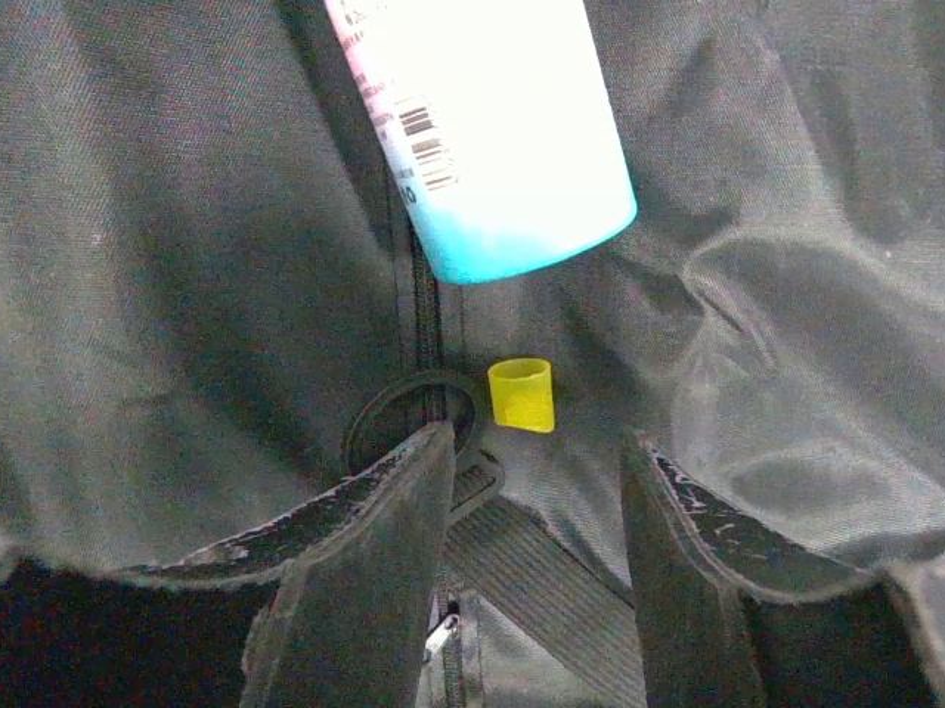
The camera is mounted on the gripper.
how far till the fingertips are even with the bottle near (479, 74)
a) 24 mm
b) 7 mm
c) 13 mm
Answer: a
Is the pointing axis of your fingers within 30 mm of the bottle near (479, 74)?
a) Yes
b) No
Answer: b
